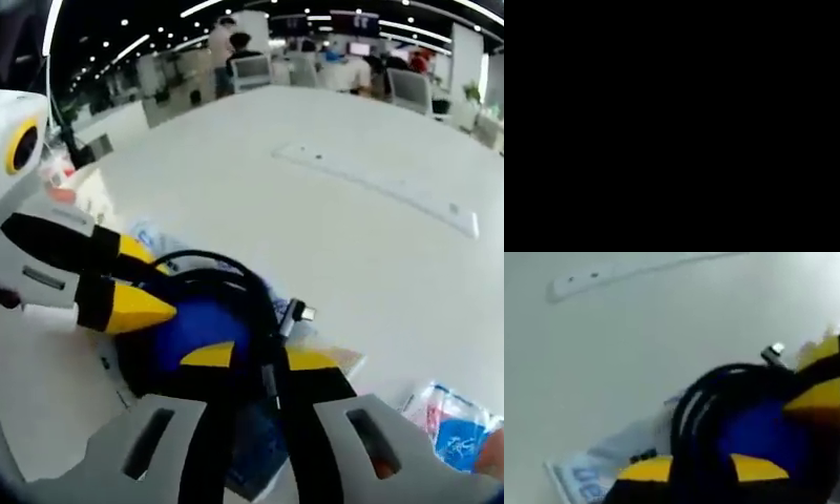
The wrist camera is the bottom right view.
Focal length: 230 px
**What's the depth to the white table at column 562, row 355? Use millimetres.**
192mm.

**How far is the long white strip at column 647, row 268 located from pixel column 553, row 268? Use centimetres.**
15.9cm.

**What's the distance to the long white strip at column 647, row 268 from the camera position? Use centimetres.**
27.0cm.

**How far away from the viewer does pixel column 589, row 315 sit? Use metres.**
0.221m.

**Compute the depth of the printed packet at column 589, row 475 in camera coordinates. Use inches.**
4.5in.

